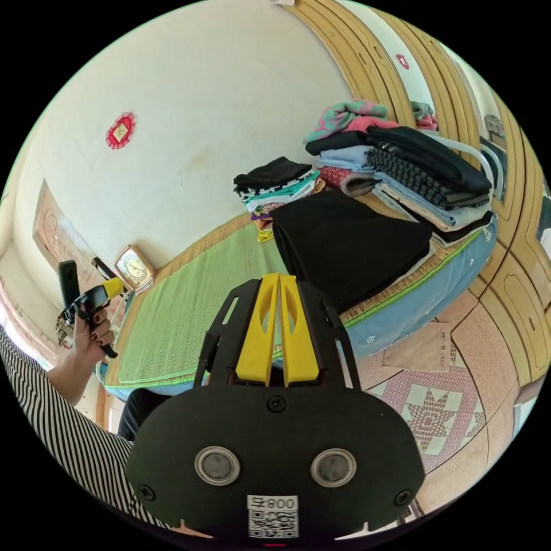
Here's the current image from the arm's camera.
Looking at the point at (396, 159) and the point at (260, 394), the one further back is the point at (396, 159).
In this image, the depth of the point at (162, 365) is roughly 18 inches.
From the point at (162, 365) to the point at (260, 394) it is 26 inches.
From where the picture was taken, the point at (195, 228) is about 43 inches away.
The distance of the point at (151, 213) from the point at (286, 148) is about 41 inches.
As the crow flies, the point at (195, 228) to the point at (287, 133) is 37 inches.
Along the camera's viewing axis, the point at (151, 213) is 35 inches out.
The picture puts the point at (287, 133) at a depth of 31 inches.
